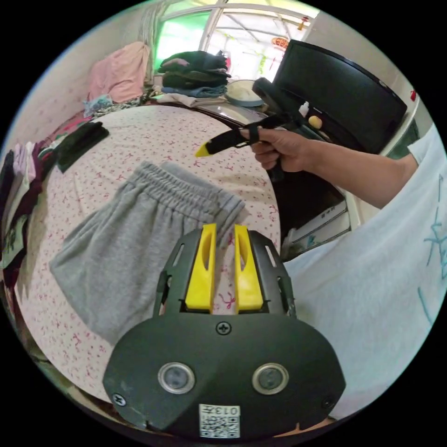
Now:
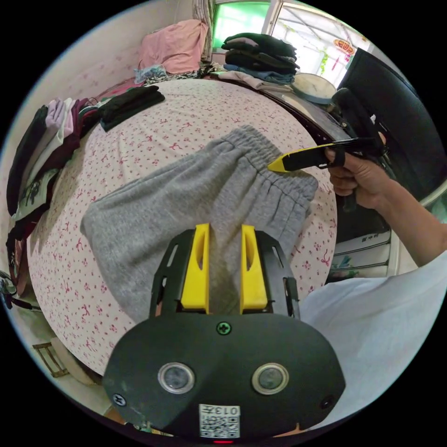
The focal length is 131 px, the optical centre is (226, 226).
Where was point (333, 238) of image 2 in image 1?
[275, 222]
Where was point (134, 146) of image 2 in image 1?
[88, 184]
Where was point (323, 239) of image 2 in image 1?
[265, 225]
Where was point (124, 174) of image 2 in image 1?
[83, 210]
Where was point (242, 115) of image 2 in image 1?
[177, 135]
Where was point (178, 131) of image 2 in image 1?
[121, 163]
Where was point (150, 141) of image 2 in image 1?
[99, 177]
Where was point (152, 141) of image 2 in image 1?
[101, 177]
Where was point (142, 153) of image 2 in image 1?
[95, 190]
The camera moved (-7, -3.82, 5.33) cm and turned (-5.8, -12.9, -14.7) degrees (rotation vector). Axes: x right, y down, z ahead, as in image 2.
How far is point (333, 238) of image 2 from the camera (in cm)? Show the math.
Match in image 1: (275, 222)
Lens distortion: too large to triangulate
Depth ~ 32.6 cm
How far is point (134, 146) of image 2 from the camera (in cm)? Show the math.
Match in image 1: (88, 184)
Lens distortion: too large to triangulate
Depth ~ 34.2 cm
